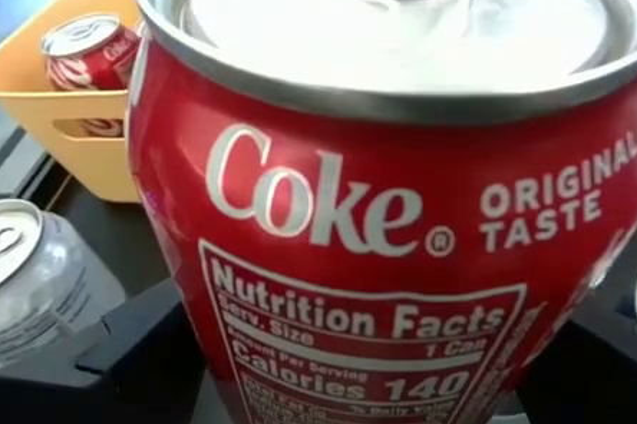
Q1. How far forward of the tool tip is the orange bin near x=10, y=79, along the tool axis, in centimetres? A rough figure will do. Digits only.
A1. 24

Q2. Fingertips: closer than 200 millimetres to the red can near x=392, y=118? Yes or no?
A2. yes

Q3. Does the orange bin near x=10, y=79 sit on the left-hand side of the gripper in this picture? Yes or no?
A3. yes

